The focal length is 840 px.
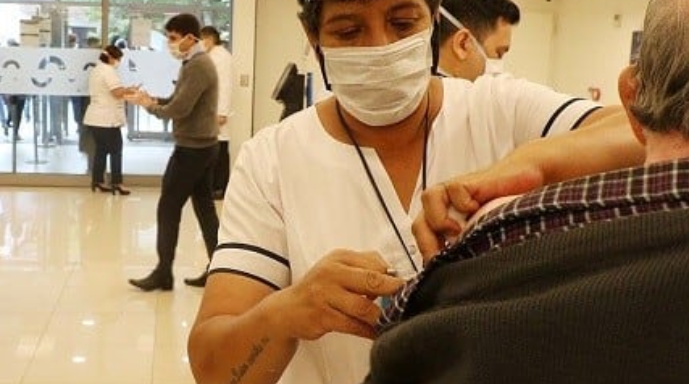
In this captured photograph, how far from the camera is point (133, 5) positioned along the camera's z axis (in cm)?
950

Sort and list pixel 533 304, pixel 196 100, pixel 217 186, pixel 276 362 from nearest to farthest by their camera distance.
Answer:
pixel 533 304, pixel 276 362, pixel 196 100, pixel 217 186

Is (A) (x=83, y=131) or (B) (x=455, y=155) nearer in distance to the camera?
(B) (x=455, y=155)

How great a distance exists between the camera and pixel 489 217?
719 millimetres

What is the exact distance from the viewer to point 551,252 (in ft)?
2.11

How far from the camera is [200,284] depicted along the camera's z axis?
5.63m

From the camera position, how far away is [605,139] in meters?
1.00

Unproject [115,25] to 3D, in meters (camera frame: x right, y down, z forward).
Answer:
(-2.62, -1.92, 9.46)

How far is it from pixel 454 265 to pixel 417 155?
53cm

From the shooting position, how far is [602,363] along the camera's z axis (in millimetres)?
603

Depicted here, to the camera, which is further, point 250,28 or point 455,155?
point 250,28

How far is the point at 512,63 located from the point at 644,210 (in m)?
13.3

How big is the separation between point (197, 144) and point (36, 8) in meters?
4.95

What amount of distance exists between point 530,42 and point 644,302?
1362 centimetres

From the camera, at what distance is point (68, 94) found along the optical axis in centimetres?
936

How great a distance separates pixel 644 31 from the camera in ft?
2.35

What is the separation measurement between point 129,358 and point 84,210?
4.20 m

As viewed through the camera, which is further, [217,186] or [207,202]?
[217,186]

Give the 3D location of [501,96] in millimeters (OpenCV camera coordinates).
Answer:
(228, -141, 1286)

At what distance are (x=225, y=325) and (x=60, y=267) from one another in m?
5.24

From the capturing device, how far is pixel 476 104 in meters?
1.29

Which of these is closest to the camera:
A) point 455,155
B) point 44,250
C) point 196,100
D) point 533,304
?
point 533,304

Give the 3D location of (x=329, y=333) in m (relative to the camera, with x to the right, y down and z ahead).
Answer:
(-0.02, 0.17, 1.03)
